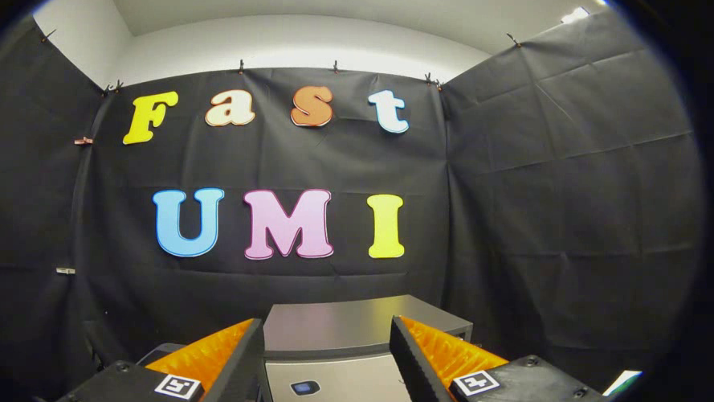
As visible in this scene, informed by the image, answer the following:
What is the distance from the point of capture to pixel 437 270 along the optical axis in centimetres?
112.8

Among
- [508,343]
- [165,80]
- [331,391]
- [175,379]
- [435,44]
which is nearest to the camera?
[175,379]

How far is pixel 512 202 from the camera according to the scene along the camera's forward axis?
2.916 feet

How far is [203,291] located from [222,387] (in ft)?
3.341

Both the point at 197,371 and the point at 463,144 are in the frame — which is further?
the point at 463,144

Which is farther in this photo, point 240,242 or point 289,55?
point 289,55

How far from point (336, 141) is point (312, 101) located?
27.8cm

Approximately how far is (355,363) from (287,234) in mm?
744

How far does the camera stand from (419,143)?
4.105 ft

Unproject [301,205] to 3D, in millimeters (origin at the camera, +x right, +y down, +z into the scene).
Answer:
(-224, 19, 1049)

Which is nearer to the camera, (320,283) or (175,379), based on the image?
(175,379)

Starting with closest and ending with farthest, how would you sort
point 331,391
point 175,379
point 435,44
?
point 175,379
point 331,391
point 435,44

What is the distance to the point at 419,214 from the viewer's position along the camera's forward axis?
3.789 ft

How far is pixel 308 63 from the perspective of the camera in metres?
1.282

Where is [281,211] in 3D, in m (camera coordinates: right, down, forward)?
(-0.301, 0.048, 1.022)

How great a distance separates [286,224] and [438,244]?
0.682 metres

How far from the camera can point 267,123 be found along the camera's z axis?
1.105m

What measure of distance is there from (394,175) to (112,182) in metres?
1.344

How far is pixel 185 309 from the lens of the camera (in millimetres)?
807

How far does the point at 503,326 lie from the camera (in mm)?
796

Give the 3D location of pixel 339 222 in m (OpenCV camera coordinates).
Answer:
(-0.071, 0.099, 1.069)

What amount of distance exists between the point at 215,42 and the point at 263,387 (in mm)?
1941

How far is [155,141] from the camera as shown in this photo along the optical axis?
935 mm
